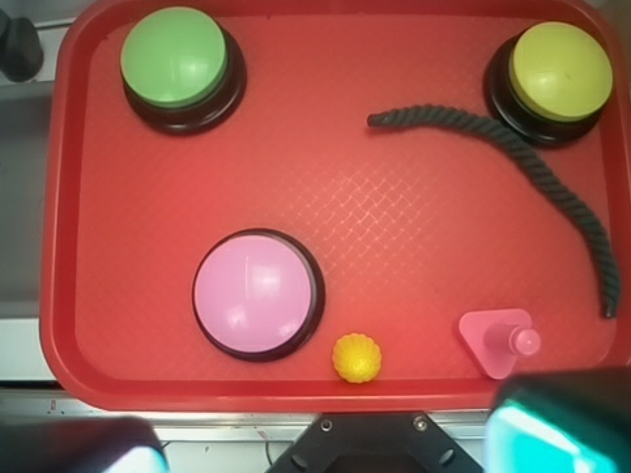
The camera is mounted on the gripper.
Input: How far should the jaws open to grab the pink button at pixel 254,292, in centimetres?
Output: The pink button at pixel 254,292 is approximately 7.9 centimetres in width.
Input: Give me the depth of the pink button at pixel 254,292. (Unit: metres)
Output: Looking through the camera, the pink button at pixel 254,292 is about 0.255 metres away.
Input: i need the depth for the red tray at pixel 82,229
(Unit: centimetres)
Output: Along the camera's viewing axis, the red tray at pixel 82,229 is 29.1 centimetres out.
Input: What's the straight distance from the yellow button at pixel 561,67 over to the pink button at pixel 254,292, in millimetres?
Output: The Euclidean distance from the yellow button at pixel 561,67 to the pink button at pixel 254,292 measures 243 millimetres.
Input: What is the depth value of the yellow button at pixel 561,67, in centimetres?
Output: From the lens, the yellow button at pixel 561,67 is about 26.8 centimetres away.
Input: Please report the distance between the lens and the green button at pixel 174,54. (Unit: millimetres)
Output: From where the picture was taken, the green button at pixel 174,54 is about 265 millimetres away.
